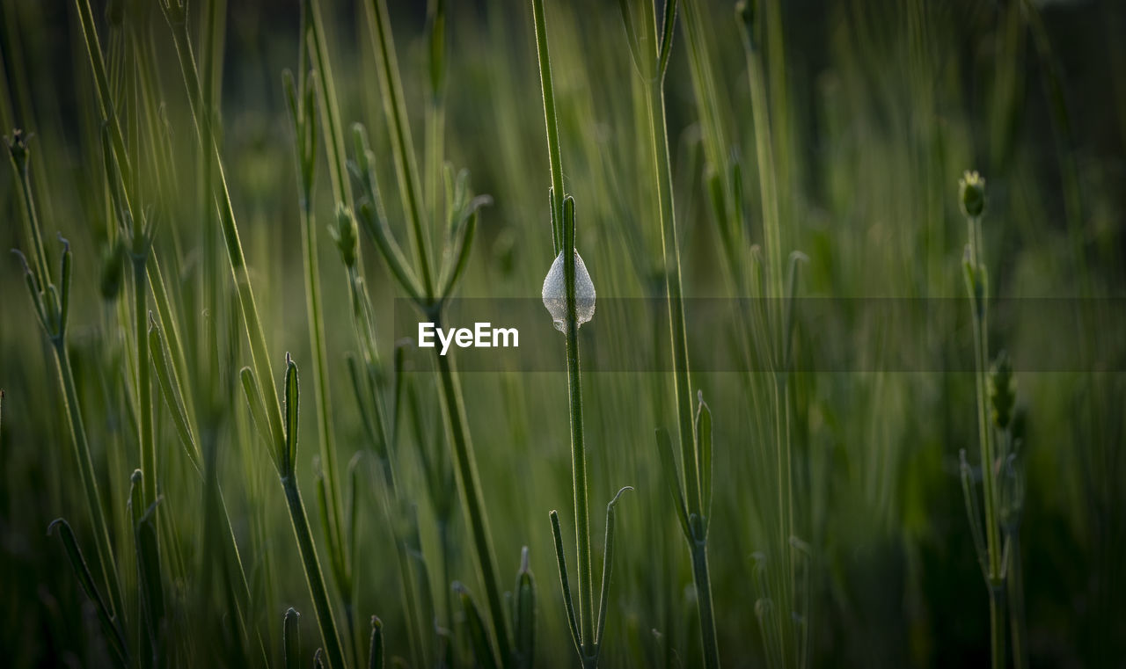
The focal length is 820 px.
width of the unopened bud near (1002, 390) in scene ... 0.004 m
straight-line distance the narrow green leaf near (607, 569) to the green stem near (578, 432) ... 0.021 m
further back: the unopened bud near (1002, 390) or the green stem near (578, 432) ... The unopened bud
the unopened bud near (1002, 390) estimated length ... 0.013 m
